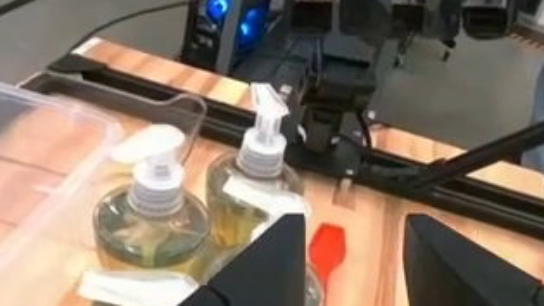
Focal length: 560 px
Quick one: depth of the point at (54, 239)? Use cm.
About 43.4 cm from the camera.
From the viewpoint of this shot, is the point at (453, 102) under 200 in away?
yes
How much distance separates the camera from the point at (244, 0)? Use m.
The point at (244, 0) sits about 2.220 m away.
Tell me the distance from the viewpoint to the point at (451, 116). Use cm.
I'd say 288.9 cm.
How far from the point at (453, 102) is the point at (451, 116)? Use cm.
That's roughly 19.0 cm.
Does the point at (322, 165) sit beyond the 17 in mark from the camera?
yes
